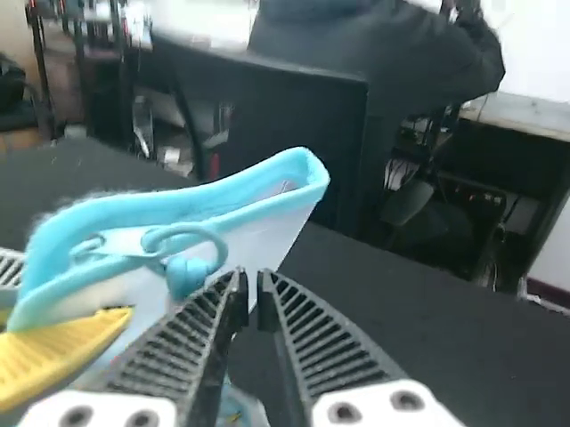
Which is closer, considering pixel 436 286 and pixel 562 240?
pixel 436 286

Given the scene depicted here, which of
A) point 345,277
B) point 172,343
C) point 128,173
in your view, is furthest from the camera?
point 128,173

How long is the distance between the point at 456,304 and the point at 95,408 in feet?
1.290

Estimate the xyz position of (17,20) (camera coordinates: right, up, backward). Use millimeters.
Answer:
(-1142, 826, -1747)

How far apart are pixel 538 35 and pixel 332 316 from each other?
151.9cm

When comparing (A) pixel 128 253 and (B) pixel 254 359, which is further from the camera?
(B) pixel 254 359

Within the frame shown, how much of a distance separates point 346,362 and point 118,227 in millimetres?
92

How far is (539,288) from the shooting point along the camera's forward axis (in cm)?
143.5

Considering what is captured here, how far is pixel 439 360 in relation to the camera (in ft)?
1.109

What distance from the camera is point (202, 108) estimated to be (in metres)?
0.780

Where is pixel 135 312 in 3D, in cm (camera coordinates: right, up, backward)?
(-5.4, -3.9, -15.2)

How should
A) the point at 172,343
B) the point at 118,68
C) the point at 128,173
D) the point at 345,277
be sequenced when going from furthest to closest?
the point at 118,68, the point at 128,173, the point at 345,277, the point at 172,343

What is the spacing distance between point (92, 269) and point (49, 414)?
2.51 inches

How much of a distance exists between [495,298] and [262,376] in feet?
0.845

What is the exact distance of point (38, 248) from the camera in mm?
128

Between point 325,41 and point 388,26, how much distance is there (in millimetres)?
106

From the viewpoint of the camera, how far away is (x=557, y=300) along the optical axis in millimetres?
1405

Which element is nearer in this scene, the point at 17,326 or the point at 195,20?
the point at 17,326

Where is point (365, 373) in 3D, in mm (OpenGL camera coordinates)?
(18, -35, -86)

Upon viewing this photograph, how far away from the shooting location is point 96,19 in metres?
1.746

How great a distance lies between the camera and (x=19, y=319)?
0.125 m

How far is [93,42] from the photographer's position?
5.899 feet

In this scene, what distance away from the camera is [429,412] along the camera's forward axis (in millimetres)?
74
